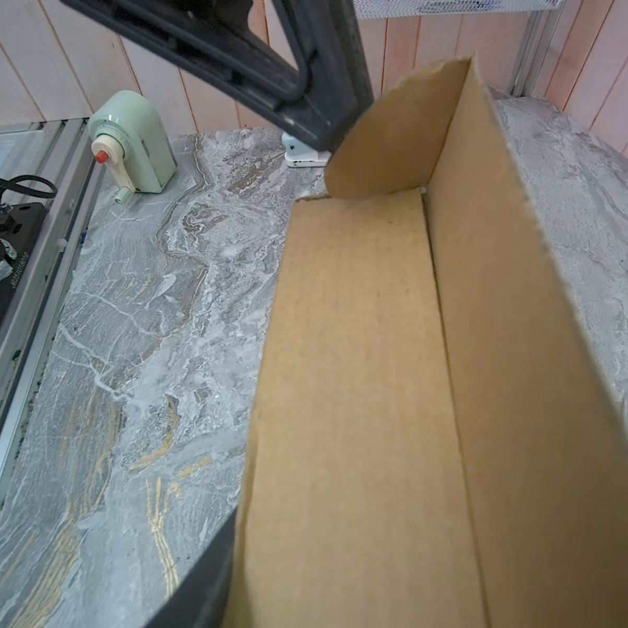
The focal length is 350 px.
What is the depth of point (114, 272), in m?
0.353
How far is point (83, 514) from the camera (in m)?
0.225
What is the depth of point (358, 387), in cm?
8.4
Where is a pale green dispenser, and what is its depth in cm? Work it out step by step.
Position in the image: (130, 145)
Opposite edges: (95, 157), (165, 132)
Span in pixels = sqrt((165 - 95)**2 + (157 - 132)**2) = 74 px
Real span ~ 8.2 cm
Distance = focal length * real span / span in pixels = 350 * 8.2 / 74 = 38.8 cm
